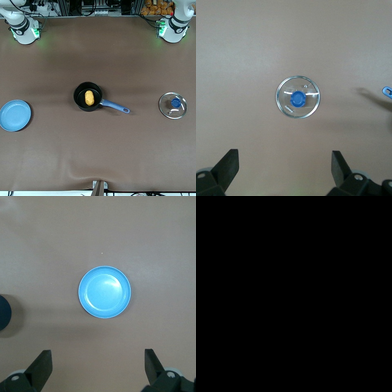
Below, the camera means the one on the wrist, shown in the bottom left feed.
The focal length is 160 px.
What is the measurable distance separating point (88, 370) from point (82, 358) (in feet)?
0.187

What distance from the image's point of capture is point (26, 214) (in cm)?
63.2

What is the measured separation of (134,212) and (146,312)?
38.8cm

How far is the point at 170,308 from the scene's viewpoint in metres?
0.602

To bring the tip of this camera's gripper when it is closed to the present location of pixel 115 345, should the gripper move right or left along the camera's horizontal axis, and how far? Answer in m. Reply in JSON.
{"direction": "right", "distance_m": 0.071}

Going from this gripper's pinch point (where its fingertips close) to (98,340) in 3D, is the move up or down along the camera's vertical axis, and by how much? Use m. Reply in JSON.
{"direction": "down", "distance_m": 0.126}

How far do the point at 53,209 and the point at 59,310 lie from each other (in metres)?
0.394

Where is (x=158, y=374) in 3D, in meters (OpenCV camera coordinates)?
(0.043, 0.057, 0.108)

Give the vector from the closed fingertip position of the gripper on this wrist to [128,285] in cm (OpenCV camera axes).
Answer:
(11.5, -9.4, 42.7)

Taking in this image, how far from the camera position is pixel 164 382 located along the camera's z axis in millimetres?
93

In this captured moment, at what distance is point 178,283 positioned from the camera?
1.955 feet

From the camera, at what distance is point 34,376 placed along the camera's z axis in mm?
118

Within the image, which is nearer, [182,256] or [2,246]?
[182,256]

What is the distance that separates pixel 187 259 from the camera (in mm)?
590

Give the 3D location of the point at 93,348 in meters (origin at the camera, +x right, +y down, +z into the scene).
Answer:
(-0.018, 0.219, 0.632)

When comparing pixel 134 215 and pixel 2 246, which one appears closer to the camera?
pixel 134 215

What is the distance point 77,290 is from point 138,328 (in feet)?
0.927

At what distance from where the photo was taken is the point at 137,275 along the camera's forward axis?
607 millimetres

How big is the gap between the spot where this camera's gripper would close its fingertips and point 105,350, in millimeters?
494

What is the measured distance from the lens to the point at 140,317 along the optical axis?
61.2cm

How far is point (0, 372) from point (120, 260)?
66.4 centimetres

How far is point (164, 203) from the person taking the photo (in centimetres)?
59.0

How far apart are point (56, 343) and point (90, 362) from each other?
0.515ft

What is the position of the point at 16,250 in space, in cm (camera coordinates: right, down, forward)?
(-32.1, -17.3, 64.0)
